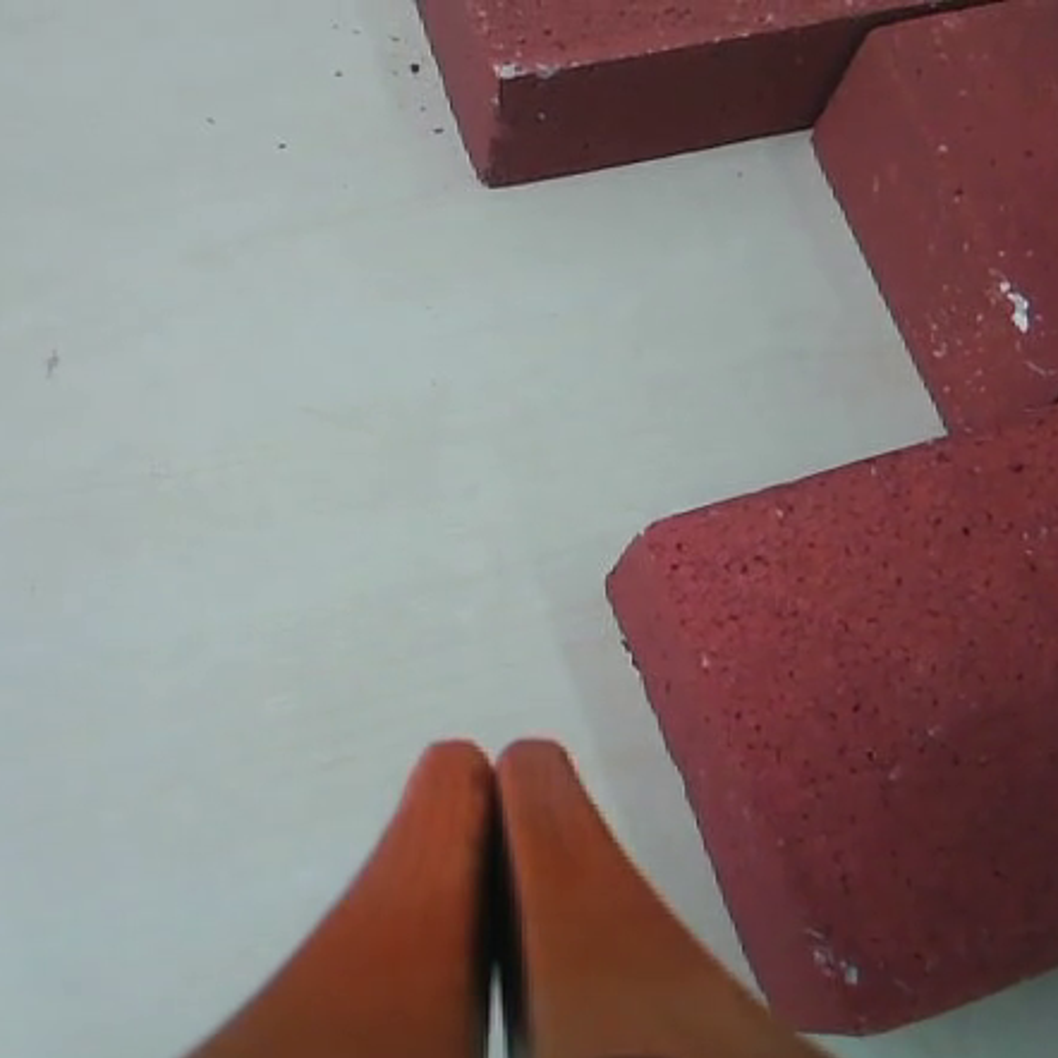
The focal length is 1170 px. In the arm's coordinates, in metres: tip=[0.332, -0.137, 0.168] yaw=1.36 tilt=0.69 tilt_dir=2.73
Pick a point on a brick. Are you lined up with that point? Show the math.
Brick: at (939, 815)
Where the gripper would land if it went straight down: (367, 880)
Offset right in the picture: about 0.122 m
Offset up in the picture: about 0.014 m
Picture right, in the arm's axes = (cos(yaw), sin(yaw)) = (cos(1.36), sin(1.36)) = (0.209, 0.978)
Picture up, in the arm's axes = (-sin(yaw), cos(yaw)) = (-0.978, 0.209)
Move = offset right * picture right + offset up * picture up = 0.122 * (0.209, 0.978) + 0.014 * (-0.978, 0.209) = (0.012, 0.122) m
Goal = tip + move = (0.332, -0.137) + (0.012, 0.122) = (0.344, -0.015) m
Distance to move = sqrt(0.012^2 + 0.122^2) = 0.123 m
Lined up (within 0.02 m)? 0.123 >= 0.02, so no
